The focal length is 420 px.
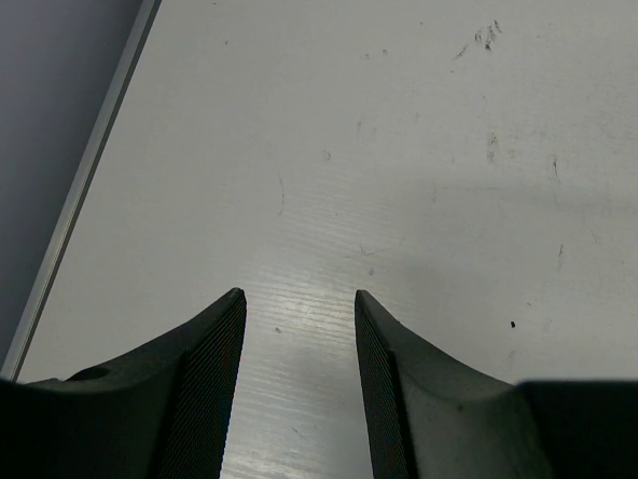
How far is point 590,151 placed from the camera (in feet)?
0.864

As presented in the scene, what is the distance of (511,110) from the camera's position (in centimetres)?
27.6

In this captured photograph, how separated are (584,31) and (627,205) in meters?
0.126

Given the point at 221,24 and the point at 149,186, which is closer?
the point at 149,186

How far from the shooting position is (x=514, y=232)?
25.3 centimetres

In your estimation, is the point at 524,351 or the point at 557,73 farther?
the point at 557,73

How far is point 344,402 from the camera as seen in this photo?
232 mm

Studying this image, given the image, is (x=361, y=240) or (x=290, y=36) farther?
(x=290, y=36)

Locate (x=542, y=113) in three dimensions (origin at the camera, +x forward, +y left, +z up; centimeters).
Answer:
(27.3, -14.5, 8.1)

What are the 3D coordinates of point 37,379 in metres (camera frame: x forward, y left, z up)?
(0.252, 0.172, -0.085)

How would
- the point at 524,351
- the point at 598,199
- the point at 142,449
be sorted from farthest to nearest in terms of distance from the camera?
the point at 598,199 → the point at 524,351 → the point at 142,449

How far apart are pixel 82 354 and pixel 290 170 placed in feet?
0.562

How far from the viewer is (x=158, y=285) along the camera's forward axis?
0.856 ft

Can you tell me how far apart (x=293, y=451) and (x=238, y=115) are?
0.214 meters

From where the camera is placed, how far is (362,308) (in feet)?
0.432

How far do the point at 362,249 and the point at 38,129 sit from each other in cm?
24.3

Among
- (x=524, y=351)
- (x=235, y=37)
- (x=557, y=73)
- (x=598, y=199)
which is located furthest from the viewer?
(x=235, y=37)

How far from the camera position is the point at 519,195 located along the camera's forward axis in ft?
0.849

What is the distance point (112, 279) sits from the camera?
0.264 metres

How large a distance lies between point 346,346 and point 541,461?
21.1 cm

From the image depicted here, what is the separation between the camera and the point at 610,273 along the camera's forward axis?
241mm

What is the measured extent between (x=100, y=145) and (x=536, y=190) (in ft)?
0.982

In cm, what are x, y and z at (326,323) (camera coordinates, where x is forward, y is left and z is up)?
(24.6, -0.4, -4.9)
